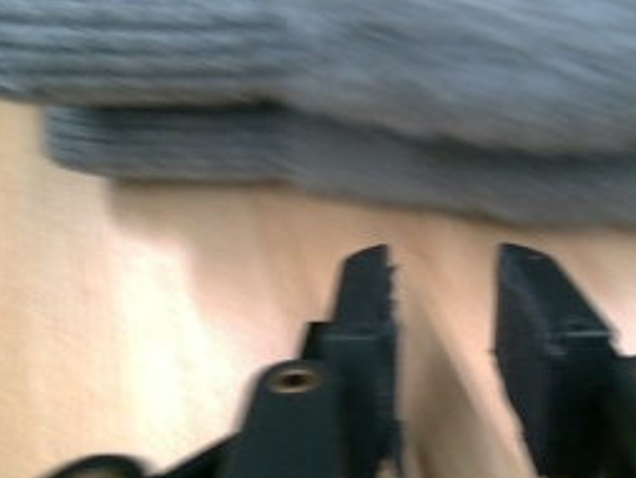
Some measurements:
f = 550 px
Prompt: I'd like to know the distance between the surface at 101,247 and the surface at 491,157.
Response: Approx. 4.1 inches

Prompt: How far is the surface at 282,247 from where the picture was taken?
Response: Approx. 5.6 inches

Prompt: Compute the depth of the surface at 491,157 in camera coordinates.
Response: Approx. 5.2 inches

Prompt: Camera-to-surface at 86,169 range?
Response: Approx. 6.1 inches

